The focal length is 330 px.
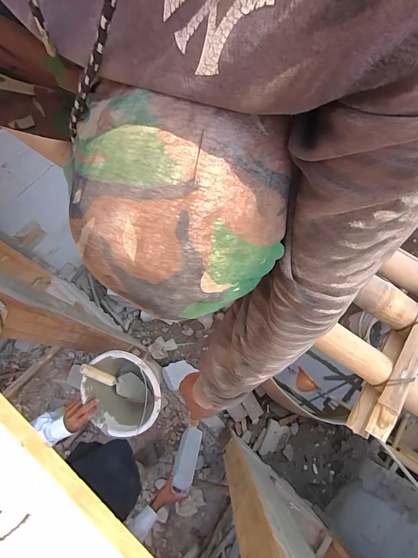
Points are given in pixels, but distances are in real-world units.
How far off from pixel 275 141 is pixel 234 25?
3.06 inches

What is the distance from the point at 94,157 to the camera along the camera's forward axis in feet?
0.68

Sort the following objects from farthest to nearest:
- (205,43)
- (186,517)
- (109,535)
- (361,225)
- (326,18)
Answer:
(186,517), (109,535), (361,225), (205,43), (326,18)

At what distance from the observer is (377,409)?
0.56m

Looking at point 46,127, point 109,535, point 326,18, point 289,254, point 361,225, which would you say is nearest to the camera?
point 326,18

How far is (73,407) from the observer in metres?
1.05

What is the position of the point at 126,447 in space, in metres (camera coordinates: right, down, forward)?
(-0.426, 0.866, 1.708)

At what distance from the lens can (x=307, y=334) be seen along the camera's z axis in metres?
0.32

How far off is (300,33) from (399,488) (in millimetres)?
2407

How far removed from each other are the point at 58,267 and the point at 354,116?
252.5 cm

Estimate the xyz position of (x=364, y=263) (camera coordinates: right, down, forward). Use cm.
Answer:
(11.8, -1.2, 25.3)

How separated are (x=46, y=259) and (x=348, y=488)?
8.602 feet

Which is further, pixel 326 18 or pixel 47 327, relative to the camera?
pixel 47 327

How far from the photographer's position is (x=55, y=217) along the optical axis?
2.00 m

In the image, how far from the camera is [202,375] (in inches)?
18.39

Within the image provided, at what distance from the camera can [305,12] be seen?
148mm

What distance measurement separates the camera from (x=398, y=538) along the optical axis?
1677mm

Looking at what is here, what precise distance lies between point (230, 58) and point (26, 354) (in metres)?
2.84

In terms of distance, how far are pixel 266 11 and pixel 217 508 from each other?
281.8cm

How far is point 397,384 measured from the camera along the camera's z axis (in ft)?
1.84

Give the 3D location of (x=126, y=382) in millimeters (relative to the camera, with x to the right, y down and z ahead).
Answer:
(-279, 350, 1127)

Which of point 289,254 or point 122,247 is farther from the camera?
point 289,254

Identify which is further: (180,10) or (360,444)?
(360,444)
